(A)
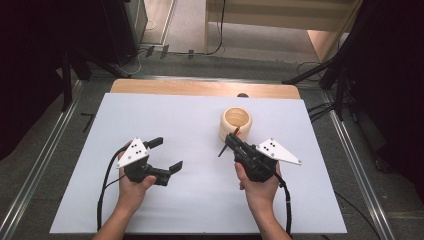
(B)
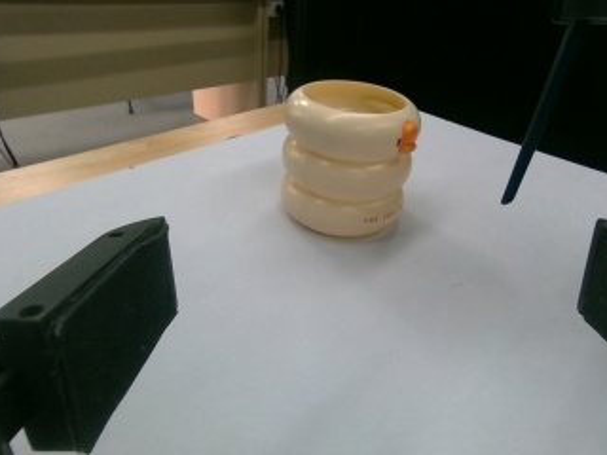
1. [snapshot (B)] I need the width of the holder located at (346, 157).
9.6 cm.
